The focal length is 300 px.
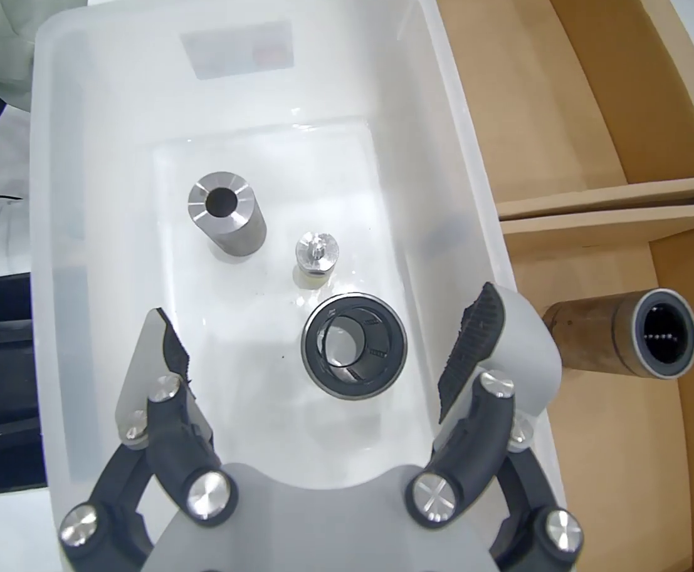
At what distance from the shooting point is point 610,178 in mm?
254

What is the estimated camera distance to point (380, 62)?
193 mm

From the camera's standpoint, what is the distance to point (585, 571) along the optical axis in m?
0.203

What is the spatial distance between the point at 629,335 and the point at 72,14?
32.8cm

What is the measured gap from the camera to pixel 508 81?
25.8 cm

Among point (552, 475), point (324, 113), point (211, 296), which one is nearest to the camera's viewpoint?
point (552, 475)

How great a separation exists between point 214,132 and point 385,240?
6.04 inches

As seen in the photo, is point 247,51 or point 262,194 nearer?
point 247,51

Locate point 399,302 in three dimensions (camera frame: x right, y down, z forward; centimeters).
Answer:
(3.7, 1.2, 22.2)

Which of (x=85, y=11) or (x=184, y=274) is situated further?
(x=184, y=274)

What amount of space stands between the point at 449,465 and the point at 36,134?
19.9 cm

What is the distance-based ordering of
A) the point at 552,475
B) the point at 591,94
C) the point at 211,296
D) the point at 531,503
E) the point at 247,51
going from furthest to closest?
the point at 591,94 > the point at 211,296 > the point at 247,51 > the point at 552,475 > the point at 531,503

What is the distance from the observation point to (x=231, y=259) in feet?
0.701

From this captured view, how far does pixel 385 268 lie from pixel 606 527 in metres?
0.263

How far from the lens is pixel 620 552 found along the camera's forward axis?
0.208m

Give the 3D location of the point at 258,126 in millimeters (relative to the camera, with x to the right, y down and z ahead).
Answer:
(-69, -123, 227)

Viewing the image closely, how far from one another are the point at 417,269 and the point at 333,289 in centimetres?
6.1

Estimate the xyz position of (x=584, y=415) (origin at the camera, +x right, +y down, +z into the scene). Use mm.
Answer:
(181, 99, 222)

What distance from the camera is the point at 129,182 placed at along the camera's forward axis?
0.680 ft

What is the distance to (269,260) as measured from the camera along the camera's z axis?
0.711ft

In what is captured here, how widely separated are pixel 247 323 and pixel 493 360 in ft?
0.550

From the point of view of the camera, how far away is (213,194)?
169mm

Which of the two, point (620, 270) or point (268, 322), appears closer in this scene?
point (268, 322)
